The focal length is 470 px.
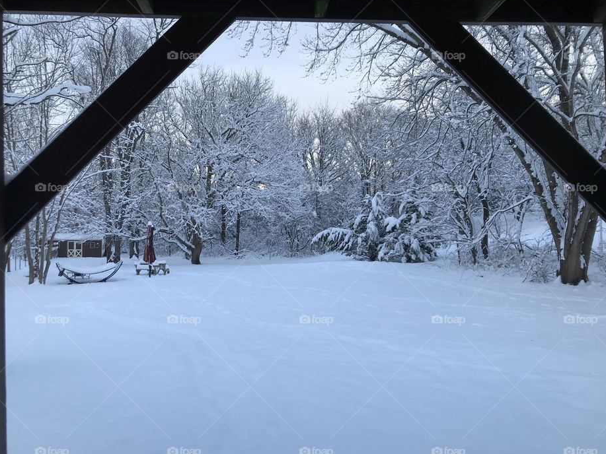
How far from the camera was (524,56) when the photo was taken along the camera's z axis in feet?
30.4

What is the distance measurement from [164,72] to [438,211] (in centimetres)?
1254

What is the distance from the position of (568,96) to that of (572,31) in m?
1.32

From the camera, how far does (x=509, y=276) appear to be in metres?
11.6

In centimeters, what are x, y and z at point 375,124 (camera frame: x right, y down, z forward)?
(361, -514, 2351)

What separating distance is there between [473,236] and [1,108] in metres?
12.1

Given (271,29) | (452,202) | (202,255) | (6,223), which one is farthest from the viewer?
(202,255)

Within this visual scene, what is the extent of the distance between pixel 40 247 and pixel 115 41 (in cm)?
747

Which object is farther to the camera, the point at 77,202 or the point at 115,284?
the point at 77,202

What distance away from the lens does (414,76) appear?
1048cm

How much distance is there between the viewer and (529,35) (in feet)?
32.8

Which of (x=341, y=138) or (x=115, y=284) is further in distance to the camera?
(x=341, y=138)

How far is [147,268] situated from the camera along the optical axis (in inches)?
536

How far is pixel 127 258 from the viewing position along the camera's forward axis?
19799 mm

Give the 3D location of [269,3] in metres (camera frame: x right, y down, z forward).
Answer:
(-0.19, -1.25, 2.62)

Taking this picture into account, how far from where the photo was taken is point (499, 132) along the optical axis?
10557 millimetres

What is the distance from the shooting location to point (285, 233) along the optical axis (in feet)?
74.0

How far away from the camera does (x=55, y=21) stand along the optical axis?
661 centimetres

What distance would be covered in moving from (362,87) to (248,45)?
9.17ft

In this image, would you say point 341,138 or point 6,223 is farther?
point 341,138

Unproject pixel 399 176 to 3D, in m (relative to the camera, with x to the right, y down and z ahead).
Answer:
(3.90, -2.04, 18.97)

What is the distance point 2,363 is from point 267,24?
7704 millimetres

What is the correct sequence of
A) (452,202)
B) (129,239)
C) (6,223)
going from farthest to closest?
1. (129,239)
2. (452,202)
3. (6,223)
